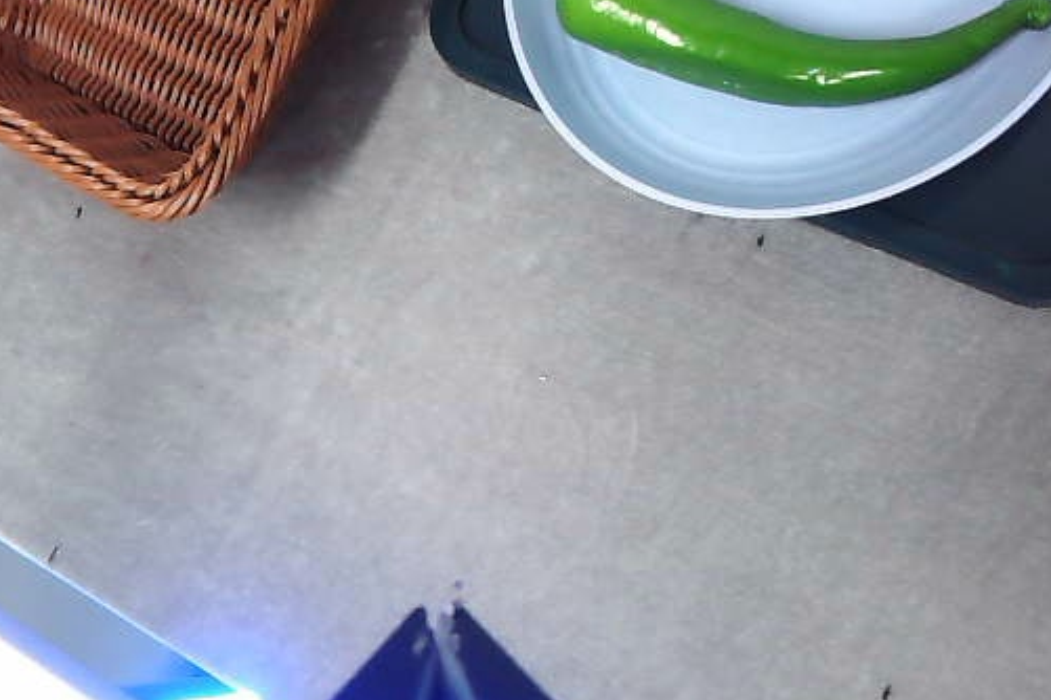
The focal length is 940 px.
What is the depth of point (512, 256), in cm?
37.9
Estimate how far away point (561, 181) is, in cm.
37.6
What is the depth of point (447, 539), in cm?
37.9
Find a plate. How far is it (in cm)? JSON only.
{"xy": [689, 147], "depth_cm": 35.4}
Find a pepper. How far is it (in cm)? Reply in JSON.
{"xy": [619, 7], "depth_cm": 33.3}
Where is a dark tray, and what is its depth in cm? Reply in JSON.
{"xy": [1001, 223], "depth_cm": 32.5}
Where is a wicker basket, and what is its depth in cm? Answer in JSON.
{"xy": [131, 66], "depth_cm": 42.3}
